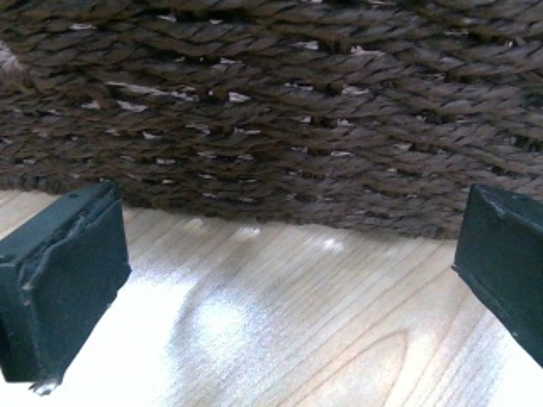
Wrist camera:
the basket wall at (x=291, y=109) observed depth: 89 millimeters
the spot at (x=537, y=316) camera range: 66 millimeters
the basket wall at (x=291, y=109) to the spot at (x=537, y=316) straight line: 65 millimeters
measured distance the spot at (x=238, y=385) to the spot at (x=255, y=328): 19 millimeters
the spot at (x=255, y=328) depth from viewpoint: 127 millimeters
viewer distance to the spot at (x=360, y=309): 130 millimeters
